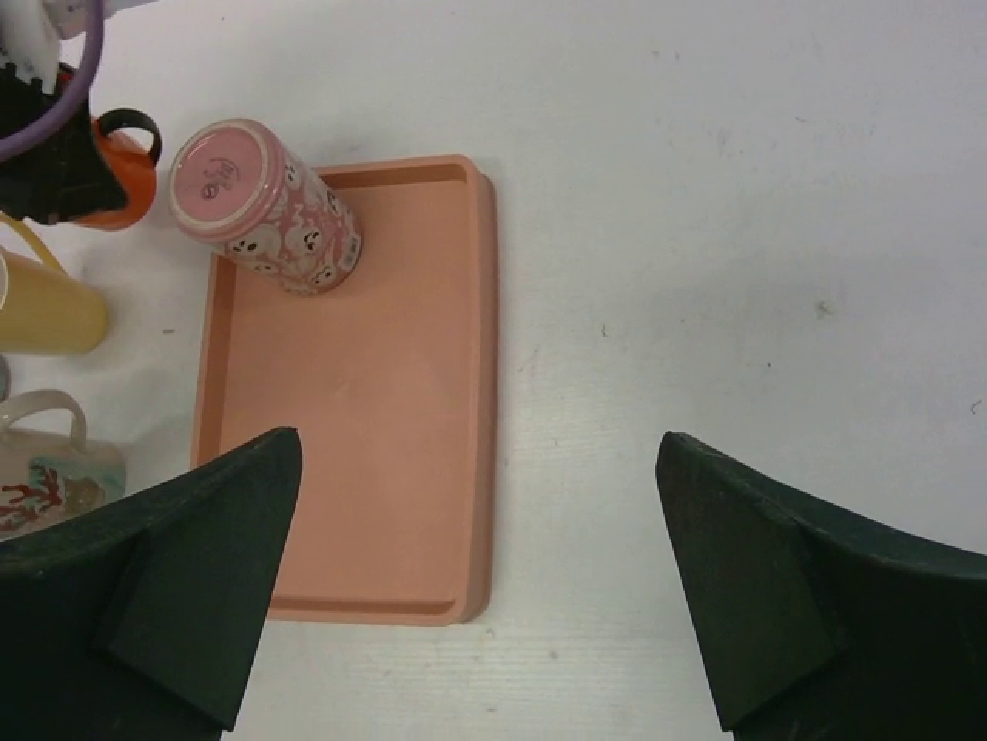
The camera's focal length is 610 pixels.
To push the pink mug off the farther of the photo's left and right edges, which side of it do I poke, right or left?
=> left
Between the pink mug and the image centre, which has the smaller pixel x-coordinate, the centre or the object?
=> the object
